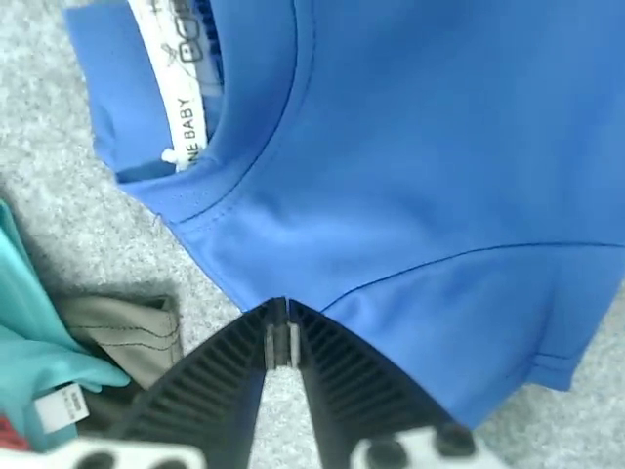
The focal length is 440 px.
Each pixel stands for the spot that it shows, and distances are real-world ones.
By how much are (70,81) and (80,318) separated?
8.5 centimetres

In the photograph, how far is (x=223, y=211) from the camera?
0.482 ft

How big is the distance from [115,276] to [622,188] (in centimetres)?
18.9

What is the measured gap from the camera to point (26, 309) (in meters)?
0.161

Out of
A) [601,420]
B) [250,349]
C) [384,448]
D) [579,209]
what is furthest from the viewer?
[601,420]

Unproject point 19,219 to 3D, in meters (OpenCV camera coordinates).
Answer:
(-0.103, -0.006, 0.156)

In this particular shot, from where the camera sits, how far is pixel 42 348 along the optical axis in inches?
6.13

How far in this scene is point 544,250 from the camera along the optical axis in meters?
0.164

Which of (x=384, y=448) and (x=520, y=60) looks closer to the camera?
(x=384, y=448)

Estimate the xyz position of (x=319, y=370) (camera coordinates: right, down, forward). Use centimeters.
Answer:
(0.2, 3.1, 10.0)

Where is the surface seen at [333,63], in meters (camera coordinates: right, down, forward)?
(0.006, -0.051, 0.130)

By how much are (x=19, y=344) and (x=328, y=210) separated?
0.383 feet

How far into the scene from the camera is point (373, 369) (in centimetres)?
9.8

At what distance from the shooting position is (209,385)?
93 millimetres

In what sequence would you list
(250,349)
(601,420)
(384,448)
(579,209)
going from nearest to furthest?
(384,448)
(250,349)
(579,209)
(601,420)

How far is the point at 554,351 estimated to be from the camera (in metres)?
0.175

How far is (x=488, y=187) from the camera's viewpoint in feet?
0.512

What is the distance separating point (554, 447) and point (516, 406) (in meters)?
0.032

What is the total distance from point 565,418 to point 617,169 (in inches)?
4.99

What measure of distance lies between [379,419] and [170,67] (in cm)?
9.8

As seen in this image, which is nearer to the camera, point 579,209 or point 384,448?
point 384,448

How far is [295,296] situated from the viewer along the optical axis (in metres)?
0.166

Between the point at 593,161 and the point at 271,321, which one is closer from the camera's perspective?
the point at 271,321
